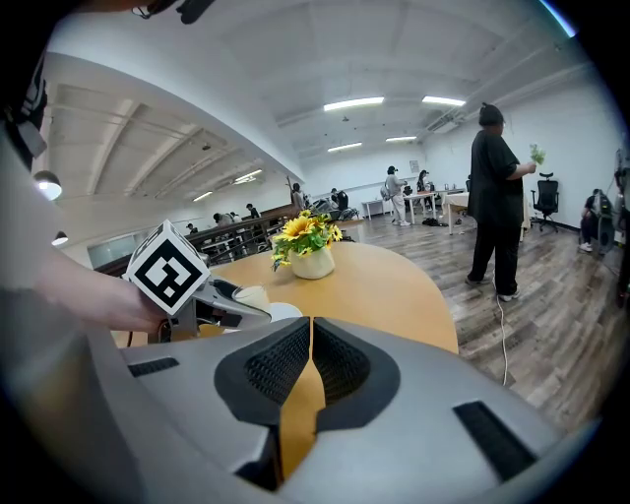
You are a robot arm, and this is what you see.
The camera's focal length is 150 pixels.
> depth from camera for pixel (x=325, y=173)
523.5 cm
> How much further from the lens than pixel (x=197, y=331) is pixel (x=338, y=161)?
494.0 cm
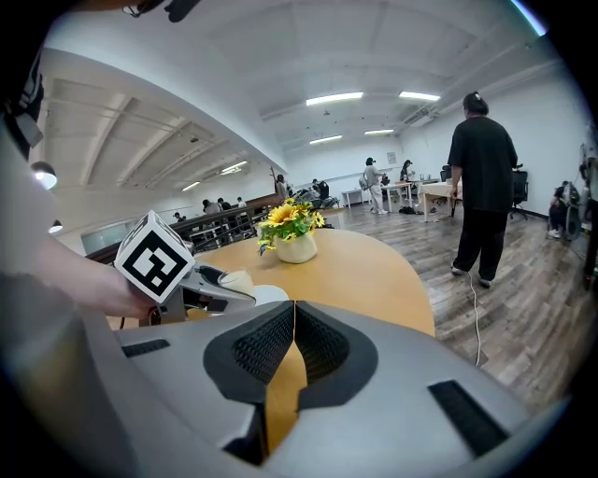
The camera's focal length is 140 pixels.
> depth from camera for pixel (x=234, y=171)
507.1 cm
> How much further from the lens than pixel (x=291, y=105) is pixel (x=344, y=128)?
167.1 cm
